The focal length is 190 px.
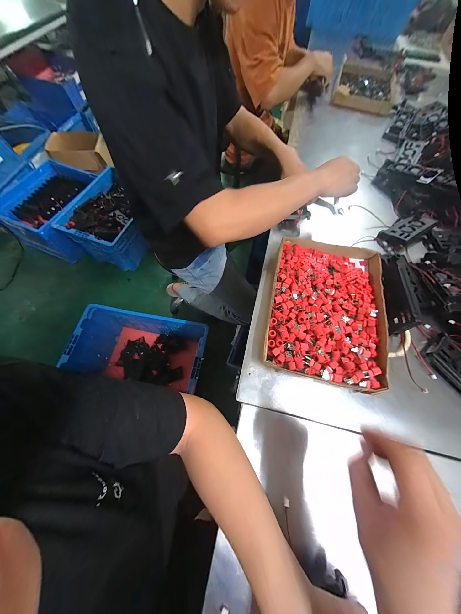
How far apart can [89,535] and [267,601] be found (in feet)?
0.635

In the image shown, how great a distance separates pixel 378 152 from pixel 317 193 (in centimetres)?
54.5

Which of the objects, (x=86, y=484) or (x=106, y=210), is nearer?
(x=86, y=484)

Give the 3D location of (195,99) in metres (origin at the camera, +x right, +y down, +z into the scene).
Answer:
(-0.076, -0.449, 0.420)

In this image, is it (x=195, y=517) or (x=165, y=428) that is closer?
(x=165, y=428)

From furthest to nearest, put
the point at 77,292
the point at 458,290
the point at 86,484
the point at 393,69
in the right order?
the point at 77,292 → the point at 393,69 → the point at 458,290 → the point at 86,484

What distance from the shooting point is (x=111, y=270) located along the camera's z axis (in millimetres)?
1373

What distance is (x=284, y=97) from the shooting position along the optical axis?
2.292ft

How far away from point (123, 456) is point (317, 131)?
3.673 ft

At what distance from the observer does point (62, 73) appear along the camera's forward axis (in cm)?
158.1

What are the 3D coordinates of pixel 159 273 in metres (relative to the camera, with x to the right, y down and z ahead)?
(-0.481, -0.228, 1.318)

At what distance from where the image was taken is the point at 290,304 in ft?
1.321

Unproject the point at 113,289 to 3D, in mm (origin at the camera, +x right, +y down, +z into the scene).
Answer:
(-805, -122, 1337)

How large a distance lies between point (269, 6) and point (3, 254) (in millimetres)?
1932

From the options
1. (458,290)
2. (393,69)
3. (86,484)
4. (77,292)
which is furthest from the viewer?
(77,292)

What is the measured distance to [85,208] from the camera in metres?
1.183

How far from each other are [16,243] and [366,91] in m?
2.178

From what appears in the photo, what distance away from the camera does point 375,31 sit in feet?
3.654

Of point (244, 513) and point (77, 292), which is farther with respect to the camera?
point (77, 292)

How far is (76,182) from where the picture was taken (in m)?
1.297

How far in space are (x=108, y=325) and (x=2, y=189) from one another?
112.9 cm

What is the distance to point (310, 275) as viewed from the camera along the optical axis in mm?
452

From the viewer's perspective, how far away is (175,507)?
400 mm
